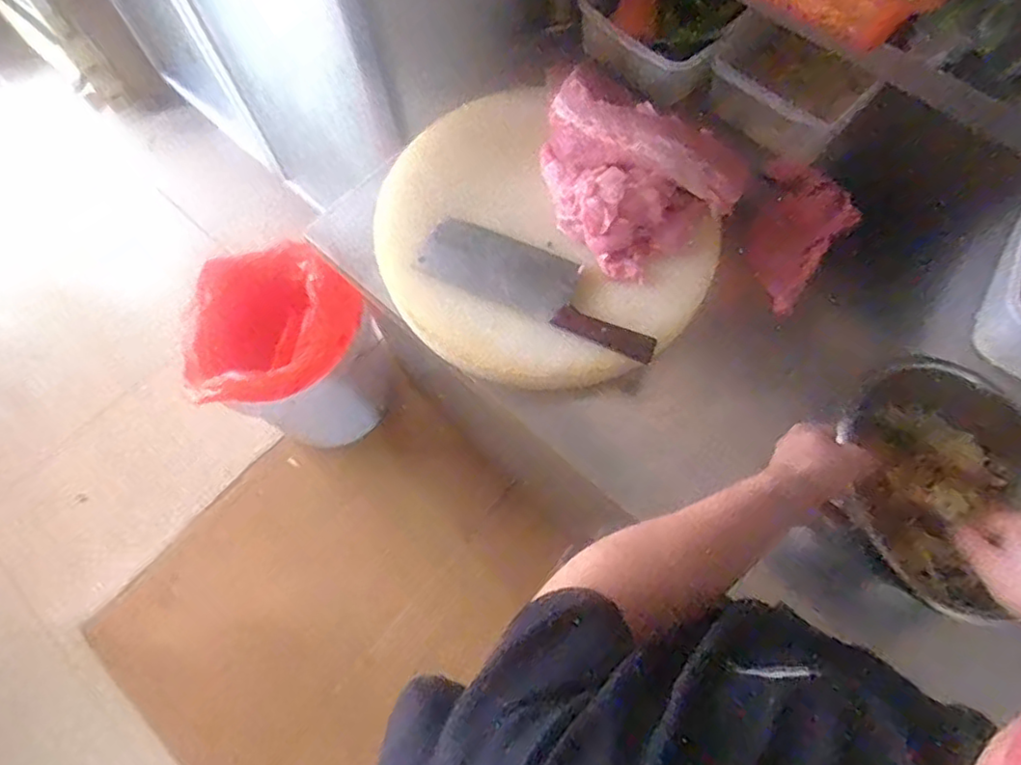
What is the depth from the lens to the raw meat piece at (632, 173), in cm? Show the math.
Edges: (571, 70), (723, 217)
Physical size parallel to the image plane ≈ 25.8 cm
Size in pixels = √((723 − 571)² + (217 − 70)²) = 211 px
Focal length ≈ 650 px
Depth = focal length × physical size ÷ size in pixels = 650 × 25.8 ÷ 211 = 79.5 cm
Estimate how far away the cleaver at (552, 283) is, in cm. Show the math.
Edges: (422, 247), (657, 342)
Physical size parallel to the image plane ≈ 29.6 cm
Size in pixels = √((657 − 422)² + (342 − 247)²) = 253 px
Depth = focal length × physical size ÷ size in pixels = 650 × 29.6 ÷ 253 = 76.0 cm
